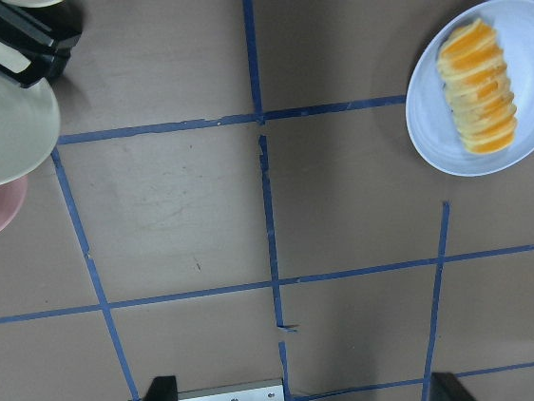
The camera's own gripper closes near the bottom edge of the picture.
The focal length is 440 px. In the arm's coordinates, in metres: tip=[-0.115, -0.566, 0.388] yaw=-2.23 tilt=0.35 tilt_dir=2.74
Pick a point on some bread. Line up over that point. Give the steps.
Bread: pixel (470, 64)
Going straight down, the gripper lands at: (243, 131)
Gap right in the picture ≈ 0.243 m
Gap up in the picture ≈ 0.069 m
Picture right, in the arm's axes = (cos(yaw), sin(yaw)) = (cos(-2.23), sin(-2.23)) = (-0.612, -0.790)
Picture up, in the arm's axes = (-sin(yaw), cos(yaw)) = (0.790, -0.612)
Move = gap right × picture right + gap up × picture up = 0.243 × (-0.612, -0.790) + 0.069 × (0.790, -0.612) = (-0.094, -0.234) m
Target = tip + move = (-0.115, -0.566) + (-0.094, -0.234) = (-0.209, -0.800) m
Length of the move = √((-0.094)² + (-0.234)²) = 0.252 m
Already lined up (within 0.02 m)? 0.252 ≥ 0.02, so no
